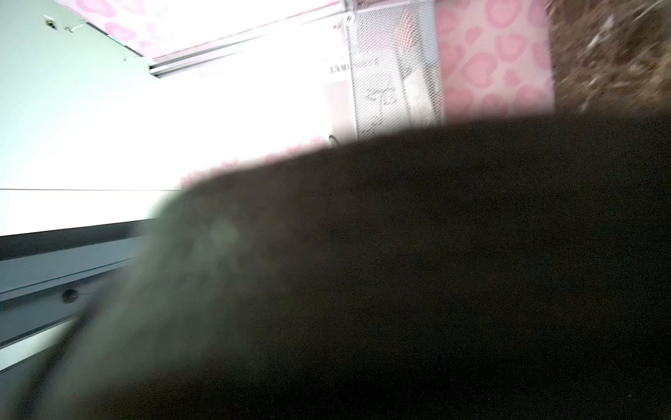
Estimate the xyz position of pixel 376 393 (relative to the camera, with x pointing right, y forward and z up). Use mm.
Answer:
(12, 66, -48)

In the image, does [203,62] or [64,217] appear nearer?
[203,62]

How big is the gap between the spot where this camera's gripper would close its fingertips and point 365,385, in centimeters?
2.6

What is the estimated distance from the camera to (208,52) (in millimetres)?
614

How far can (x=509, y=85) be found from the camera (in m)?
0.51

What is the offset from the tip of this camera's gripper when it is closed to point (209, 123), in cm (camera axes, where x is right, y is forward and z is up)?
(-35.1, 56.4, 28.0)

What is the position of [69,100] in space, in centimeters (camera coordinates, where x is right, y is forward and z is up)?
(-148.7, 132.3, 58.0)

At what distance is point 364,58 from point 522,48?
1.139 feet

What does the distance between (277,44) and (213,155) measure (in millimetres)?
324

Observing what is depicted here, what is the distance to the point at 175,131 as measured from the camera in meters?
0.68

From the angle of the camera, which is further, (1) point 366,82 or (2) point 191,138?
(2) point 191,138

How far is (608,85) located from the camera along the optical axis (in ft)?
1.17

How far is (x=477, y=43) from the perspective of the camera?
0.52 meters

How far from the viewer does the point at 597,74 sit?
374 millimetres

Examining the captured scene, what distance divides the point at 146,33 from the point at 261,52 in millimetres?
267

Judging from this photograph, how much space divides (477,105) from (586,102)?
0.583ft

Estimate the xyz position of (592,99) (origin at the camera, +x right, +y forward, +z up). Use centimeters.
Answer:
(43.0, 38.7, 17.1)

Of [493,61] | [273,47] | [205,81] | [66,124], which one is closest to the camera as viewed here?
[493,61]

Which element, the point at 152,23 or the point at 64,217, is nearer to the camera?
the point at 152,23

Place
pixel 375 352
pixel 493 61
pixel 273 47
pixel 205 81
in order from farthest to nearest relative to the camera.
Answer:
pixel 205 81 > pixel 273 47 > pixel 493 61 > pixel 375 352

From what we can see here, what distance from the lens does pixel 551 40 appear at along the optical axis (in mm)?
458

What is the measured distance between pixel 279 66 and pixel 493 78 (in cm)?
50.8

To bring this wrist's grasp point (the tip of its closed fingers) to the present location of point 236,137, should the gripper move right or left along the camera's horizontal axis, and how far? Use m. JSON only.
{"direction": "left", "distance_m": 0.270}

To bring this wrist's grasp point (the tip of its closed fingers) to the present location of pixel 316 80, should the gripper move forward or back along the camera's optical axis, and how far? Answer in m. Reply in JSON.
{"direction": "forward", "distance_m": 0.353}

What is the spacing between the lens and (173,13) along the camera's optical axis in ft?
1.70

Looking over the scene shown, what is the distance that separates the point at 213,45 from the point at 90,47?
148.3 cm

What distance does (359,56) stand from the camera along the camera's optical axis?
45.9cm
